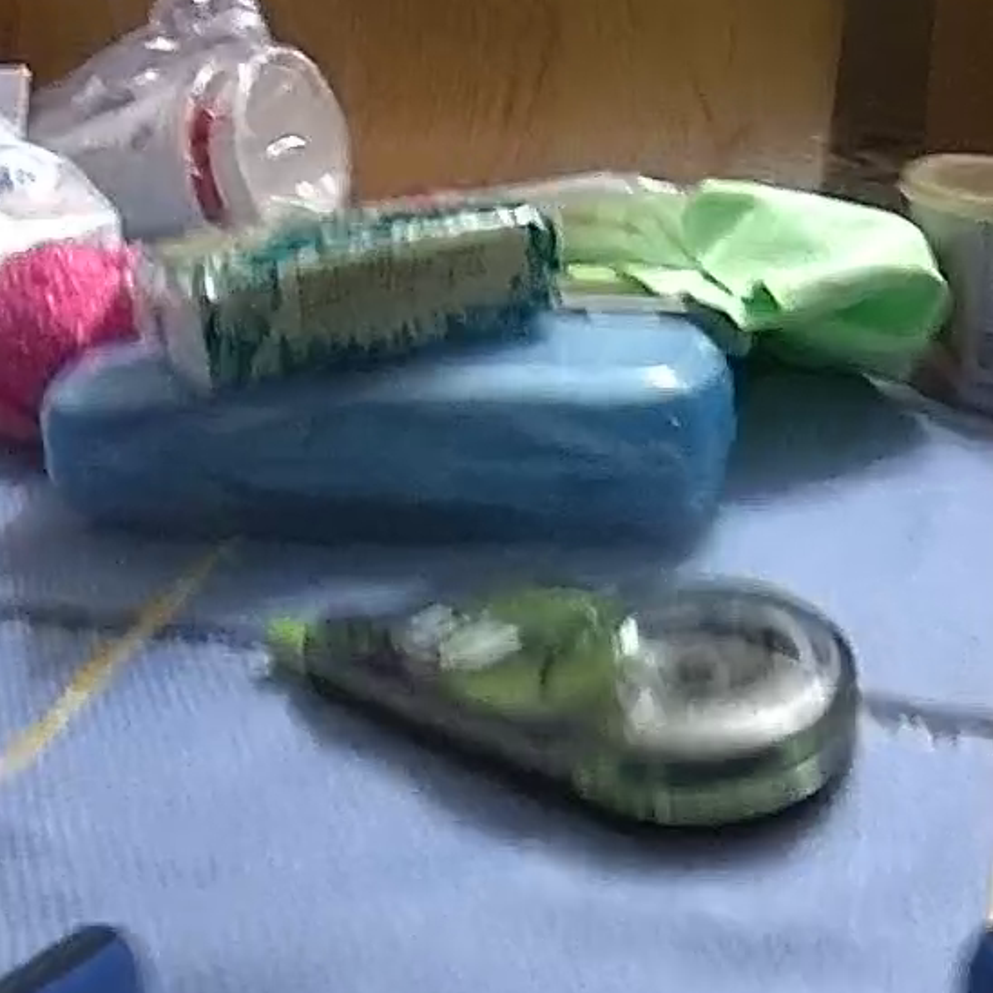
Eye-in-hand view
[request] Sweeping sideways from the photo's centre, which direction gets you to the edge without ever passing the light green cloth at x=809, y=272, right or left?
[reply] left
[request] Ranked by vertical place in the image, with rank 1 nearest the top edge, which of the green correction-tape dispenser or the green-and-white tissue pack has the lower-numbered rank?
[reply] the green-and-white tissue pack
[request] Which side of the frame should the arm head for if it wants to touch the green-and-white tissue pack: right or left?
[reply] left
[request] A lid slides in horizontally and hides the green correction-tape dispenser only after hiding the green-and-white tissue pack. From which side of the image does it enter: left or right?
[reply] left
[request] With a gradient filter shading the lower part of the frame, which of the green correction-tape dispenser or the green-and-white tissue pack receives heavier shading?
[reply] the green correction-tape dispenser
